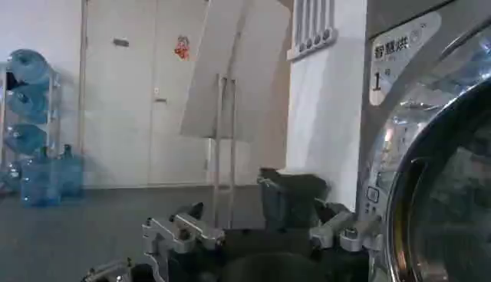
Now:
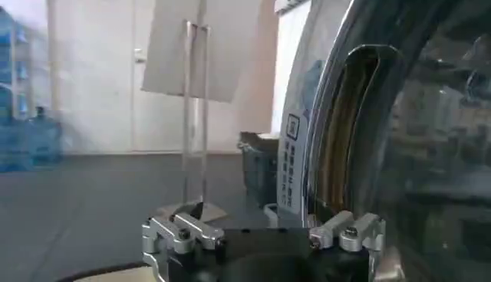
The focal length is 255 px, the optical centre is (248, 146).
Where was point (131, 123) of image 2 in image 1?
[149, 158]
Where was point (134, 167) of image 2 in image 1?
[154, 201]
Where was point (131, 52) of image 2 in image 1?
[151, 92]
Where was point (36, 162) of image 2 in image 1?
[62, 197]
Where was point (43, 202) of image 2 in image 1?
[82, 238]
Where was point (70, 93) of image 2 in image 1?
[94, 131]
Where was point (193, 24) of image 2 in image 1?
[224, 78]
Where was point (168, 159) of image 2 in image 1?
[183, 192]
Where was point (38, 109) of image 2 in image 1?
[66, 146]
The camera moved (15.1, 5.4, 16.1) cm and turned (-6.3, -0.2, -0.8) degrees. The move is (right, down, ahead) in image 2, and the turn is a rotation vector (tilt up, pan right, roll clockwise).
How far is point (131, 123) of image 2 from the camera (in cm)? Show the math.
Same point in image 1: (149, 158)
Lens distortion: small
Corrected for the turn = (149, 158) rotated by (6.3, 0.2, 0.8) degrees = (150, 129)
Shift in x = 150 - 131 = 19 px
Pixels from centre = 150 - 248 = -98 px
Depth = (focal length · move right - pixels from centre · move ahead) / shift = (255 · 15.1 - (-98) · 16.1) / 19 = (3850.5 - (-1577.8)) / 19 = 5428.3 / 19 = 285.7 cm
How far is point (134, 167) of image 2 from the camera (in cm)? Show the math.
Same point in image 1: (154, 201)
Lens distortion: small
Corrected for the turn = (154, 201) rotated by (6.3, 0.2, 0.8) degrees = (156, 171)
Shift in x = 156 - 134 = 22 px
Pixels from centre = 156 - 248 = -92 px
Depth = (focal length · move right - pixels from centre · move ahead) / shift = (255 · 15.1 - (-92) · 16.1) / 22 = (3850.5 - (-1481.2)) / 22 = 5331.7 / 22 = 242.3 cm
